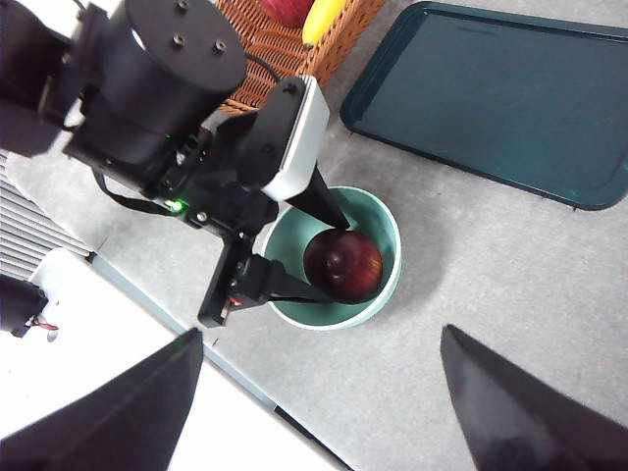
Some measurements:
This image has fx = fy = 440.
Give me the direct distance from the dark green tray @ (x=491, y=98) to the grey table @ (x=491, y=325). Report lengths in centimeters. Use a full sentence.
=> The dark green tray @ (x=491, y=98) and the grey table @ (x=491, y=325) are 20.4 centimeters apart.
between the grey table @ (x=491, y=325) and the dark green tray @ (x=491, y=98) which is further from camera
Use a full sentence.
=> Depth comparison of the grey table @ (x=491, y=325) and the dark green tray @ (x=491, y=98): the farther is the dark green tray.
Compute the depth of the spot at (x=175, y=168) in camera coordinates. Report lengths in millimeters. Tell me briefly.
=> The spot at (x=175, y=168) sits 240 millimeters from the camera.
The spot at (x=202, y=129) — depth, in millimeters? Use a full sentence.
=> The spot at (x=202, y=129) has a depth from the camera of 244 millimeters.
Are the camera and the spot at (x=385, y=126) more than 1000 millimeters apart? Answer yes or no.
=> No
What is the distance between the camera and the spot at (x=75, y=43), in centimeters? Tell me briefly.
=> The spot at (x=75, y=43) is at a depth of 19.1 centimeters.
